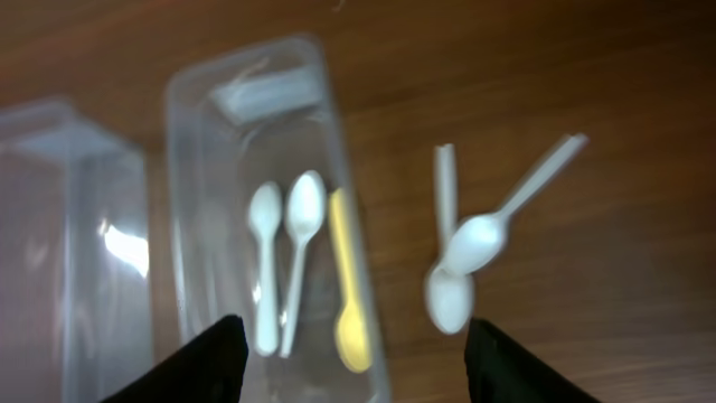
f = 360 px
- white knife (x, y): not in this picture
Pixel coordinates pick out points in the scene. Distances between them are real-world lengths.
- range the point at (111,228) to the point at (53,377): 15.8 centimeters
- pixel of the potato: no potato in this image
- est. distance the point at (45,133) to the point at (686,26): 60.8 centimeters
